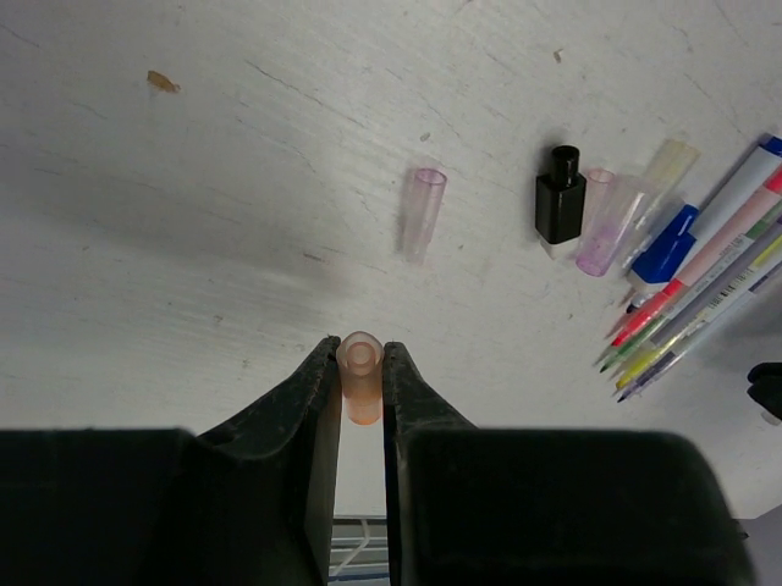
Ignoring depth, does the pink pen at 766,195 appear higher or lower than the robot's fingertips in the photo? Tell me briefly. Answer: The pink pen at 766,195 is higher in the photo.
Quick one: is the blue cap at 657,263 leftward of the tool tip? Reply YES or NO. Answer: NO
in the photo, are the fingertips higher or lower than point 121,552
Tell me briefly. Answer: The fingertips are higher in the photo.
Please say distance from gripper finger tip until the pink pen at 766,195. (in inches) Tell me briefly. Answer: About 6.8 inches.
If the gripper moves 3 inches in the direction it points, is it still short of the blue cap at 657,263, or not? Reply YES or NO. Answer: NO
